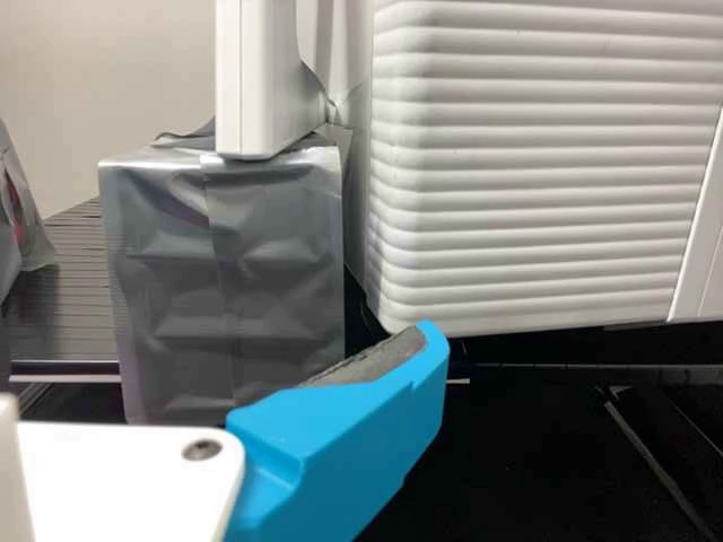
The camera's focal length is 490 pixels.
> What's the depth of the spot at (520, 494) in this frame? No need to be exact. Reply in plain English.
The camera is separated from the spot at (520, 494) by 14 inches.
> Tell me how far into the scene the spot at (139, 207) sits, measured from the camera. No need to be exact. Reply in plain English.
The spot at (139, 207) has a depth from the camera of 7 inches.
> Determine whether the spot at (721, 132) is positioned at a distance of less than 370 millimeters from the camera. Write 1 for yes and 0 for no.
1
